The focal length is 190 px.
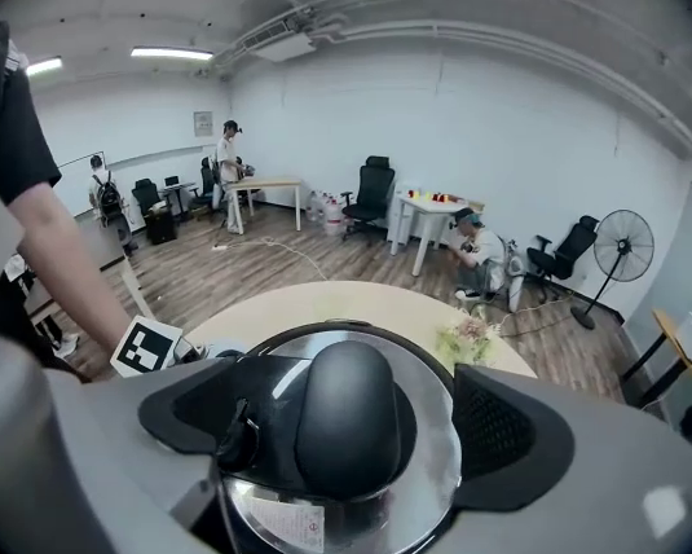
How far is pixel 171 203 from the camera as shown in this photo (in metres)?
3.315

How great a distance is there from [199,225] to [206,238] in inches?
33.48

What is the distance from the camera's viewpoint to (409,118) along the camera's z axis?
219.5 centimetres

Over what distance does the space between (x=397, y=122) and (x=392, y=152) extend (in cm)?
44.2

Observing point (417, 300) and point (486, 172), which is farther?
point (486, 172)

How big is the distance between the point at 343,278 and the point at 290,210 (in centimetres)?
282.5

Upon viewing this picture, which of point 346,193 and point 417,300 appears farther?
point 346,193

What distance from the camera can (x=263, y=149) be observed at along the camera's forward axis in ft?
12.105

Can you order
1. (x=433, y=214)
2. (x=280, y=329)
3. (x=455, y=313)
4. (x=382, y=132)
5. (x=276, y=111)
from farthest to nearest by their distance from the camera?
(x=276, y=111) > (x=382, y=132) > (x=433, y=214) > (x=455, y=313) > (x=280, y=329)

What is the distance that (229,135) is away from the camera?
2369mm

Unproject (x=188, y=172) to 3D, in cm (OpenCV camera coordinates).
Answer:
(-369.7, -242.7, 347.7)

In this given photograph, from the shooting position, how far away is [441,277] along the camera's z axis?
219.1cm

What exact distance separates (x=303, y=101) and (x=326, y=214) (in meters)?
2.238

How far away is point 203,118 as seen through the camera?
3180 millimetres

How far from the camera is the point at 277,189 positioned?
13.232ft

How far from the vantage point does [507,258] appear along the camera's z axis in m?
1.500

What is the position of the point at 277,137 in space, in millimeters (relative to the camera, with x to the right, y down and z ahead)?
(-1408, -2860, 3373)
